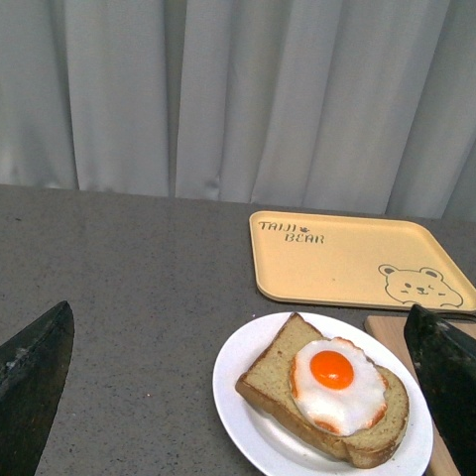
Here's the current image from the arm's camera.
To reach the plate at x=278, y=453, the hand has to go right.
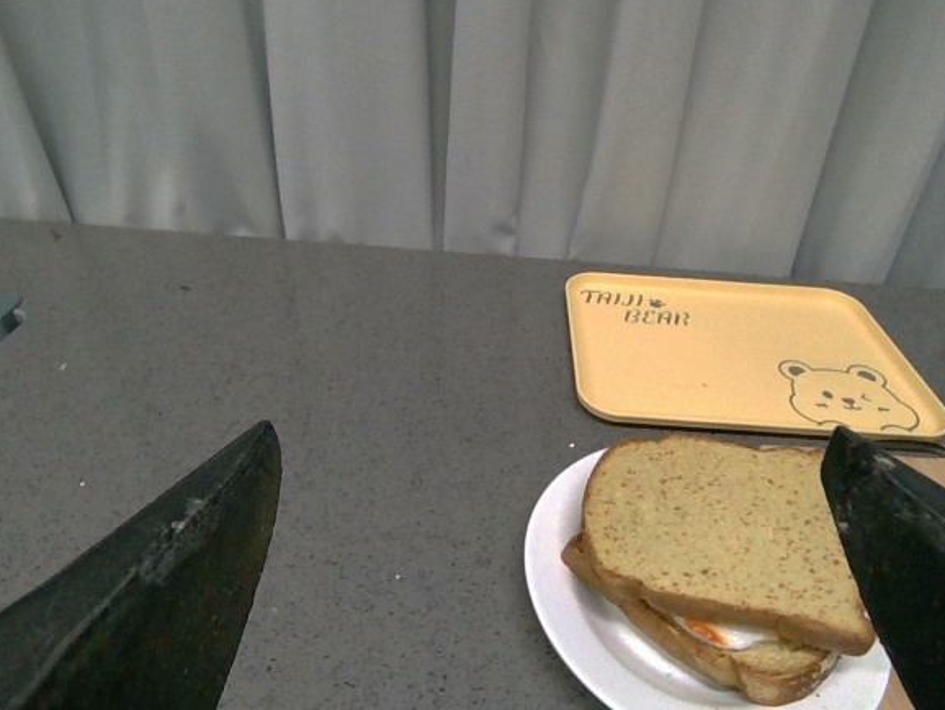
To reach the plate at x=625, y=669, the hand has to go right.
